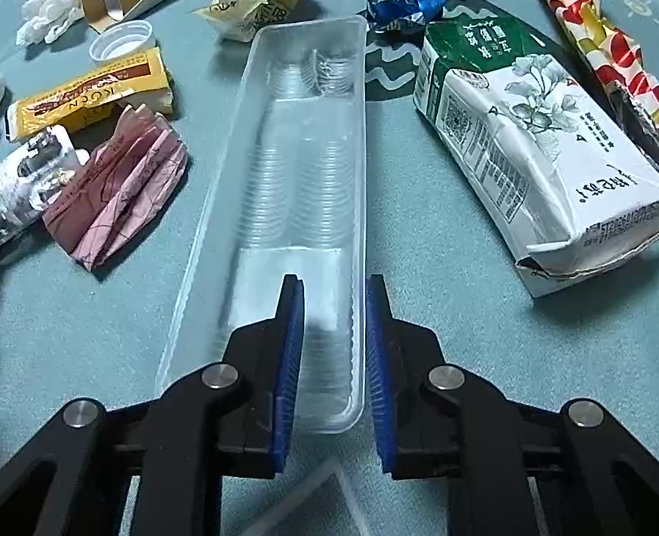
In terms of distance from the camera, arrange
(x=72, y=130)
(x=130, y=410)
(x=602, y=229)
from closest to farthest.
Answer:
(x=130, y=410)
(x=602, y=229)
(x=72, y=130)

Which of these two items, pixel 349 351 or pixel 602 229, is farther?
pixel 349 351

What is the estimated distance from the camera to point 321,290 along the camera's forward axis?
0.479 ft

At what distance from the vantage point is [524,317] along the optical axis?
0.448 feet

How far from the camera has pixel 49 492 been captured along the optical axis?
0.052 metres

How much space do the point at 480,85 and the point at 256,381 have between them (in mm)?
117

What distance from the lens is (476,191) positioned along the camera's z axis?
150 millimetres

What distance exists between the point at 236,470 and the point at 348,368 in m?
0.065

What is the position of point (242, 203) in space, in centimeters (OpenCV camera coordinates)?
(-3.2, -2.3, 16.4)

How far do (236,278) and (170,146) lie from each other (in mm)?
62

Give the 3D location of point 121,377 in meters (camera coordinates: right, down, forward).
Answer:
(-0.067, 0.038, 0.134)

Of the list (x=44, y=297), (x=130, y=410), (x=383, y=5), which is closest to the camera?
(x=130, y=410)

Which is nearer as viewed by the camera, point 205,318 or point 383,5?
point 205,318

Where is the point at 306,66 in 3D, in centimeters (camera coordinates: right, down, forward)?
(-1.1, -9.4, 19.8)

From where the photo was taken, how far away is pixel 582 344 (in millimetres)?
129

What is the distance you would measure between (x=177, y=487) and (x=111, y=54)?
0.794 feet

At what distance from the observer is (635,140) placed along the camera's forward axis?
148 mm

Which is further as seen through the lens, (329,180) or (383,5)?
(383,5)

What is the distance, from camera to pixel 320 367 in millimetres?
133

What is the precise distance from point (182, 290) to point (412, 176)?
93 mm

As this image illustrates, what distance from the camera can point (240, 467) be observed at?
0.231 ft

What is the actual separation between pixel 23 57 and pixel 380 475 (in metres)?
0.324

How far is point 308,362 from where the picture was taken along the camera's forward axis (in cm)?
13.4
